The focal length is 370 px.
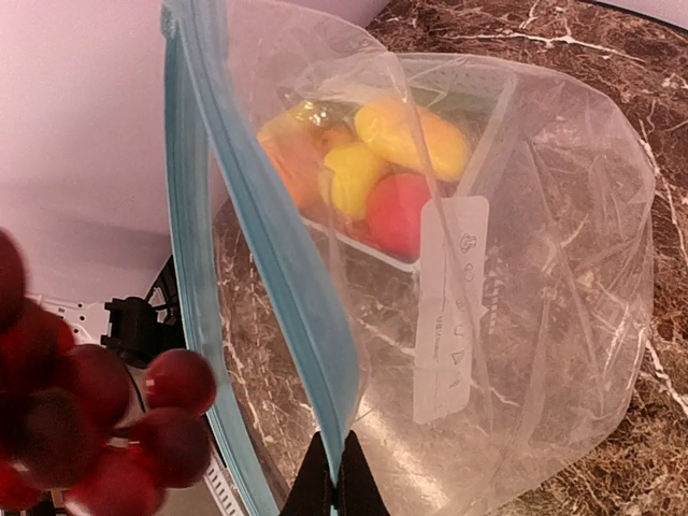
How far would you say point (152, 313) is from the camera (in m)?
0.469

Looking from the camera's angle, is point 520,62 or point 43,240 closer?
point 520,62

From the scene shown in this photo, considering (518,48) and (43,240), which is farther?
(43,240)

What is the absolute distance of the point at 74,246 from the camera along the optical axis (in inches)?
21.90

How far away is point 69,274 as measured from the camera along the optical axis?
0.584 metres

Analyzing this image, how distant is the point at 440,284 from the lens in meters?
0.298

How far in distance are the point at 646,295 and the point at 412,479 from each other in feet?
0.826

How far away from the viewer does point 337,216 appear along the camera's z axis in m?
0.341

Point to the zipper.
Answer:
(269, 258)

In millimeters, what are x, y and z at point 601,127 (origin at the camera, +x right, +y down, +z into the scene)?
(268, -132, 286)

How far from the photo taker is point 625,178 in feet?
0.857

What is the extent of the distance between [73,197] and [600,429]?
2.445ft

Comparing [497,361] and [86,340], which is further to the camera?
[86,340]

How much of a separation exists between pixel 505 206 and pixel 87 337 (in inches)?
19.32

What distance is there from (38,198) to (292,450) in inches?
21.81

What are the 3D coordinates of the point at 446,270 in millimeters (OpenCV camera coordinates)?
(94, 9, 299)

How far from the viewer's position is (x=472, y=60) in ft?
1.202

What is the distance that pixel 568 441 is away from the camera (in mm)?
227
